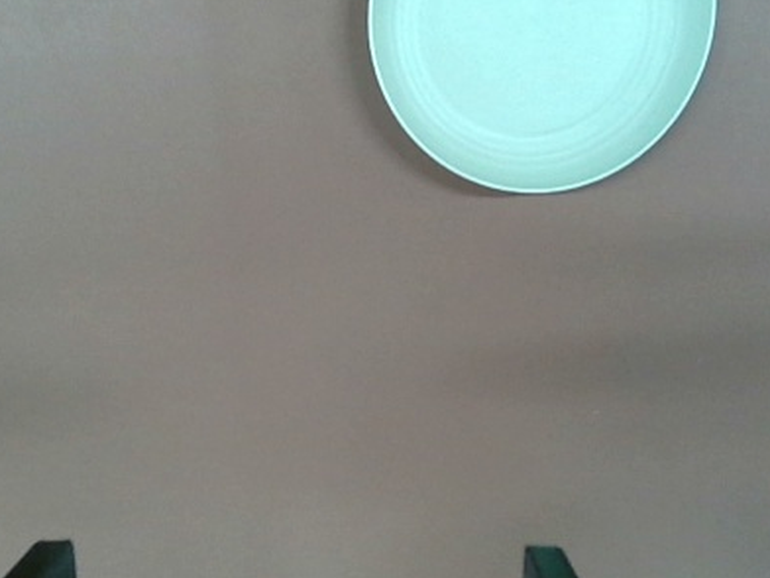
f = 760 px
gripper translation to the green plate at (543, 4) ... Right by 14 cm, up by 21 cm, forward by 37 cm.
